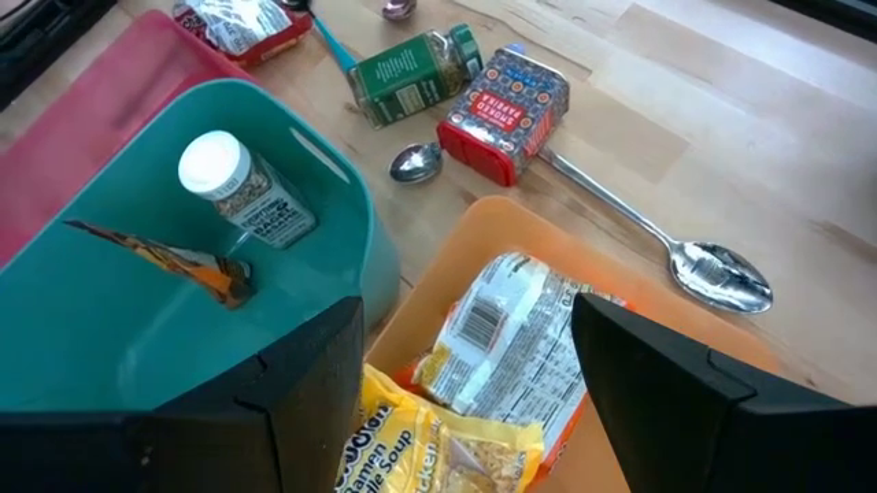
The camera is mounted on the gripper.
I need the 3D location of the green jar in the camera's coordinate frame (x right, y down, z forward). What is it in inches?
[-0.8, -5.5, 14.0]
